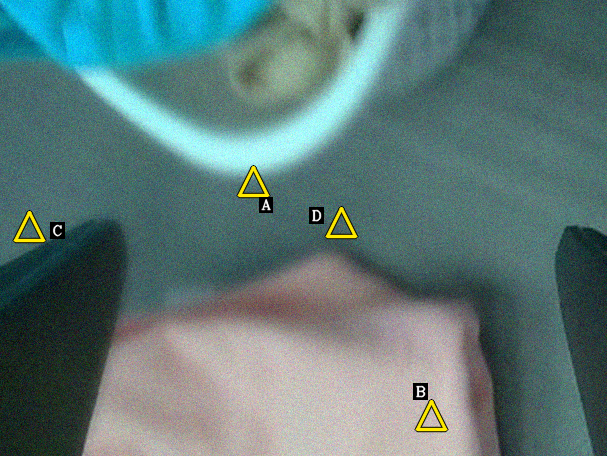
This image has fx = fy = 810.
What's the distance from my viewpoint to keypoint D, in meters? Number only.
0.344

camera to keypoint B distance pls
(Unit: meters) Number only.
0.318

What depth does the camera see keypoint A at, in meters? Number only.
0.377

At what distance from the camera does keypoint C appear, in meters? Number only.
0.529

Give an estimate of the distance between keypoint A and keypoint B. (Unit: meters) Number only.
0.133

